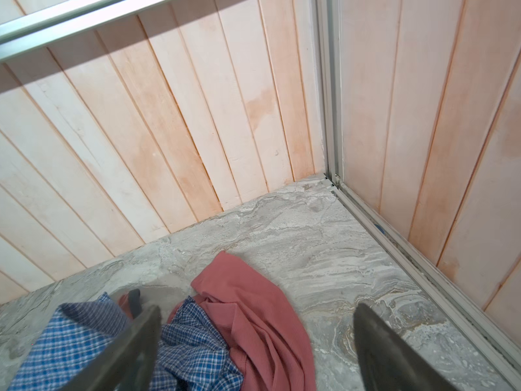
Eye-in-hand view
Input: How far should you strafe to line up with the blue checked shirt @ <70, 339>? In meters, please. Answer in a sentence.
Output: The left-right offset of the blue checked shirt @ <70, 339> with respect to the end effector is 0.151 m to the left.
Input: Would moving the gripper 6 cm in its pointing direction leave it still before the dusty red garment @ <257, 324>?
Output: yes
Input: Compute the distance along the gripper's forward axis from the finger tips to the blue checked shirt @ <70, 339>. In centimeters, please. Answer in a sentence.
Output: Only counting the approach direction, the blue checked shirt @ <70, 339> is forward of the fingertip plane by 4.9 cm.
